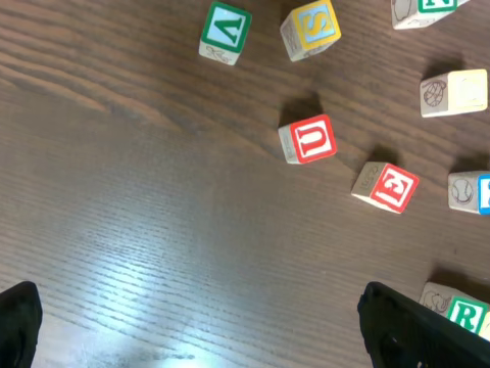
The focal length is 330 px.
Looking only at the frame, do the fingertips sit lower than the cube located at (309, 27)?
Yes.
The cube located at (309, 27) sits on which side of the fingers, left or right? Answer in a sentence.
With respect to the fingers, the cube located at (309, 27) is located on the right.
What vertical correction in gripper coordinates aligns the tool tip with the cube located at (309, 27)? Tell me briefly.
Move 7.0 centimetres up.
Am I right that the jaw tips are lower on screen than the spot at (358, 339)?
No.
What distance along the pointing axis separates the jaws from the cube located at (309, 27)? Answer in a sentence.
Along the tool axis, the cube located at (309, 27) sits beyond the tool tip by 19.0 centimetres.
